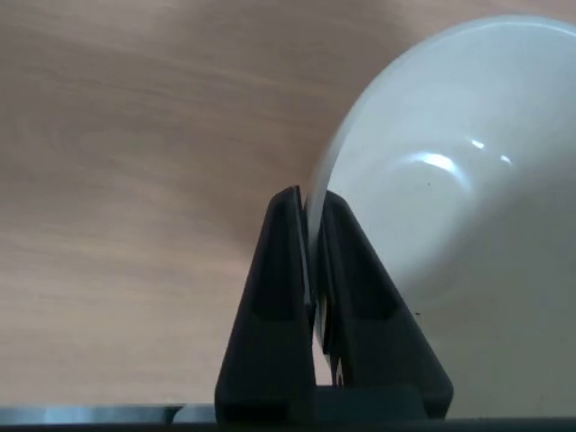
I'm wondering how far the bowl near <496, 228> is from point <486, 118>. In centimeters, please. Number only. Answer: 5.3
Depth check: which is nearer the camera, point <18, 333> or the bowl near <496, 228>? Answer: point <18, 333>
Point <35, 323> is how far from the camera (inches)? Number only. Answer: 5.8
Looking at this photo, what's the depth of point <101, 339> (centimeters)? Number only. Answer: 15.5
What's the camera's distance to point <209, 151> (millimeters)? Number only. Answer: 176
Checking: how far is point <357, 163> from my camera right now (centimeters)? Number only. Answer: 16.3
